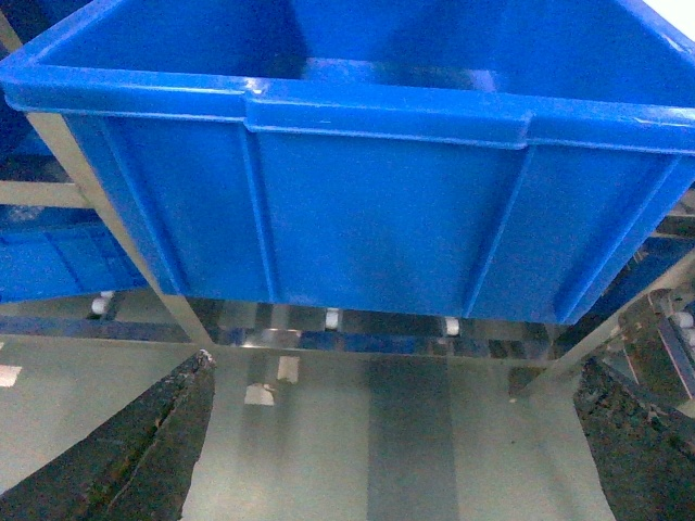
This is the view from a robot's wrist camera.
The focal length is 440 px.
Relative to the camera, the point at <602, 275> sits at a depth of 270 millimetres.
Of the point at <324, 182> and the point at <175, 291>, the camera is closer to the point at <324, 182>.
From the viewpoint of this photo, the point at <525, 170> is 208 millimetres away.
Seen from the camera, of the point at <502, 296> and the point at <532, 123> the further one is the point at <502, 296>.
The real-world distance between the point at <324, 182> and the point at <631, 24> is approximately 256 millimetres.
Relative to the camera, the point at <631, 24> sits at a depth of 302 millimetres.
